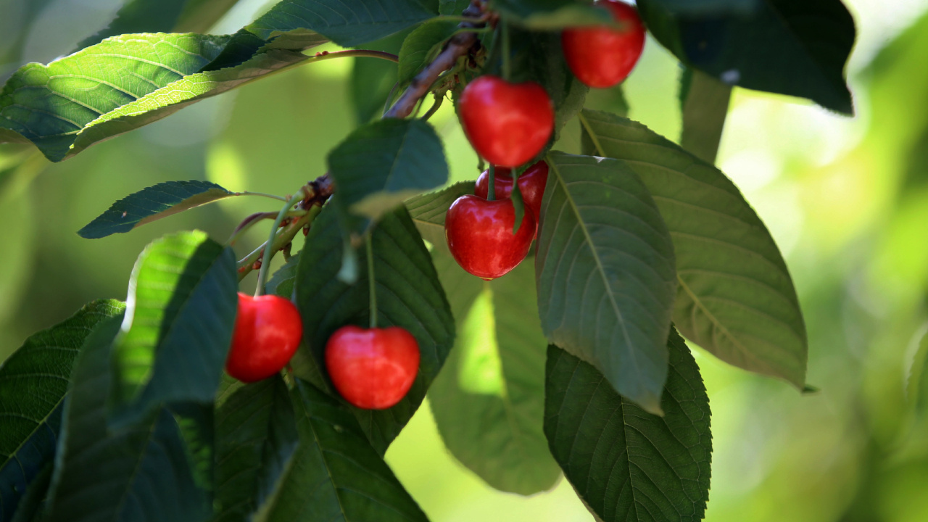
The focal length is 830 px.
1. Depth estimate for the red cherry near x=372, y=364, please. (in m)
0.190
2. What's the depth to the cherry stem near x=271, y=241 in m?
0.203
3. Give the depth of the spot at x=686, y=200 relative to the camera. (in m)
0.231
